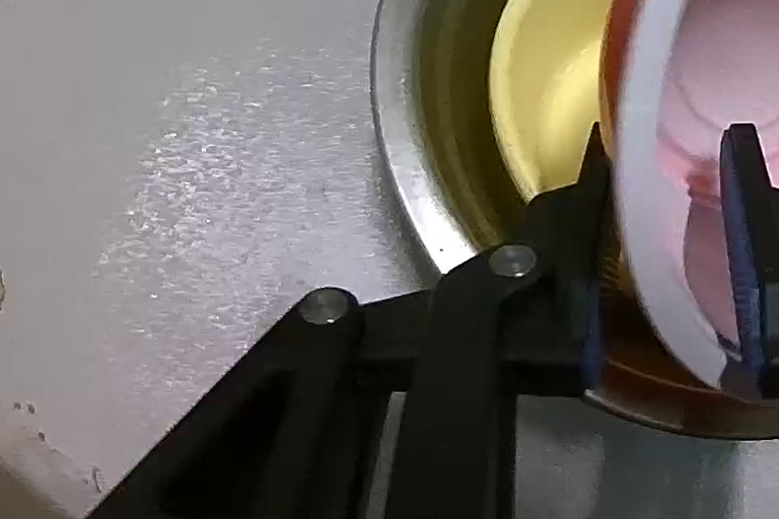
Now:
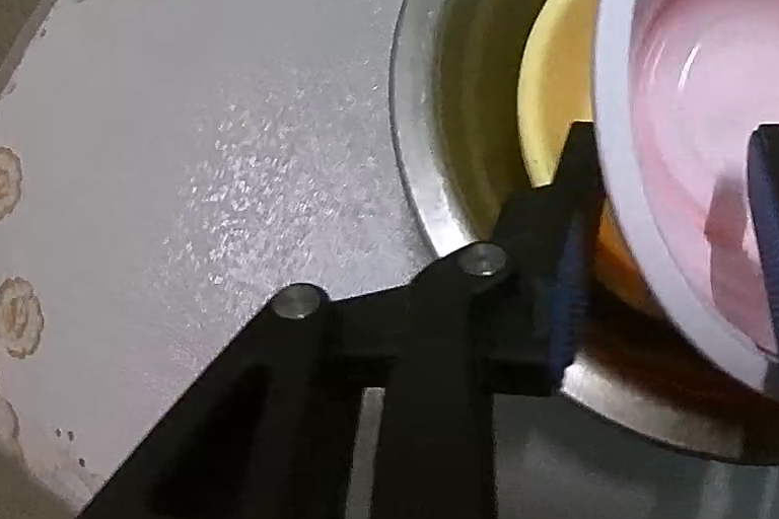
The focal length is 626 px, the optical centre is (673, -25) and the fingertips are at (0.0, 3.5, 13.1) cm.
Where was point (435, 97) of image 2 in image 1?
[414, 79]
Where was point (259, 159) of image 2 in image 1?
[226, 132]
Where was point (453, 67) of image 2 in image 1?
[430, 51]
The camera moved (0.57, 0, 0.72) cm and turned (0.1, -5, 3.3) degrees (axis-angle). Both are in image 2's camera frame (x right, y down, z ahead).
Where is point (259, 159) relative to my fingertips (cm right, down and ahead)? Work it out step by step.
Same point in image 1: (226, 132)
Lens distortion: too large to triangulate
Depth ≈ 14.4 cm
Right of the camera ≈ -11.8 cm
Down from the camera ≈ 5.3 cm
Offset = (right, down, depth) - fingertips = (-11.8, 5.3, 14.4) - (0.0, 3.5, 13.1) = (-11.8, 1.8, 1.3) cm
Between the fingers? no
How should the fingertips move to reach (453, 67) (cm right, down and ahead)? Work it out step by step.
Same point in image 1: (430, 51)
Lens distortion: too large to triangulate
Depth ≈ 12.7 cm
Right of the camera ≈ -4.7 cm
Down from the camera ≈ 2.0 cm
Offset = (right, down, depth) - fingertips = (-4.7, 2.0, 12.7) - (0.0, 3.5, 13.1) = (-4.7, -1.5, -0.4) cm
Between the fingers? maybe
